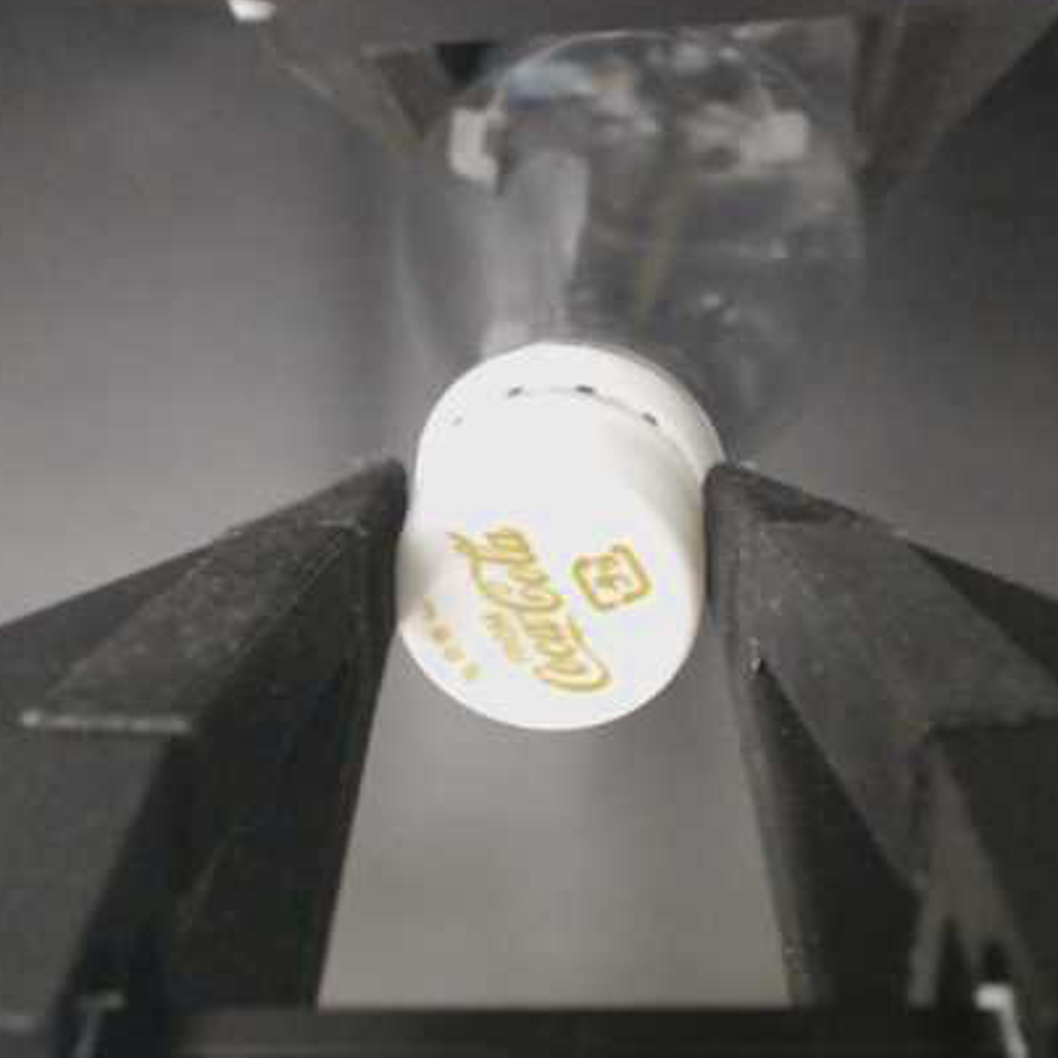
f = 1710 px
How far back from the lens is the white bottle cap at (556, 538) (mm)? It's 150 mm away.
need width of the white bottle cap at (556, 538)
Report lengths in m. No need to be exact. About 0.03 m across.
